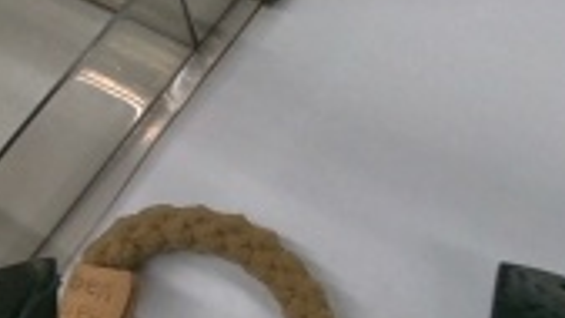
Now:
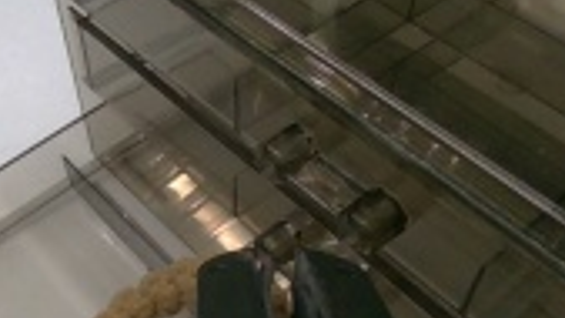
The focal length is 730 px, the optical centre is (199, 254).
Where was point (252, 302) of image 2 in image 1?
on the gripper
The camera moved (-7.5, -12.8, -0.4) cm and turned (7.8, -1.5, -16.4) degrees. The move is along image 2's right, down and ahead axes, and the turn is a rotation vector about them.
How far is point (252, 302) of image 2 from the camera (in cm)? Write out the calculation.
Match in image 1: it moves with the camera, so can't triangulate
Depth by eye ≈ 8.8 cm
